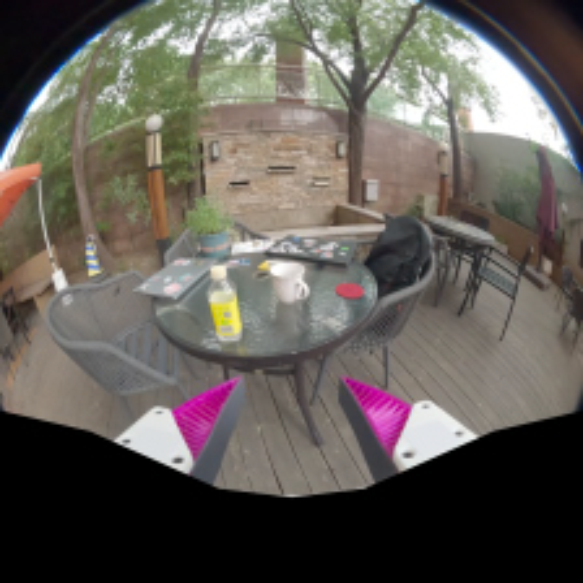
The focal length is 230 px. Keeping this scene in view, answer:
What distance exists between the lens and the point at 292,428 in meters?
1.05

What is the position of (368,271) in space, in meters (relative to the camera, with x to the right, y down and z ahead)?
(0.308, -0.075, 0.894)

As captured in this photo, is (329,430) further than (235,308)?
Yes

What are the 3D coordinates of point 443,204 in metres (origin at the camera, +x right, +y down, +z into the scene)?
(3.106, -1.770, 3.660)

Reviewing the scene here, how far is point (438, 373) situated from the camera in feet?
4.18

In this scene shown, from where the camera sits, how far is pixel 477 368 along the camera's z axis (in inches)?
48.01

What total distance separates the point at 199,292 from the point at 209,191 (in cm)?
314.2

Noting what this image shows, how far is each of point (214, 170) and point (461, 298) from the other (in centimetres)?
392.9

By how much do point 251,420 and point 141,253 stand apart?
10.922ft

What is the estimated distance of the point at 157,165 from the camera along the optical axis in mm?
2030

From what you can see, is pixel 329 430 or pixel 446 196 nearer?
pixel 329 430

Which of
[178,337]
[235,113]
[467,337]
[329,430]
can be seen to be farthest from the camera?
[235,113]

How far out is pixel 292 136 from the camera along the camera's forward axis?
321.1 cm

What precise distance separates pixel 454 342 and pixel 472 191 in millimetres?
5762

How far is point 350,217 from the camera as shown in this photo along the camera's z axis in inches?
144.80

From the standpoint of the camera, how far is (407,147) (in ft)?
12.24

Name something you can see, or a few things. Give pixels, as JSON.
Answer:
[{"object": "deck", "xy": [495, 352]}]

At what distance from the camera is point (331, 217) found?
414.5cm
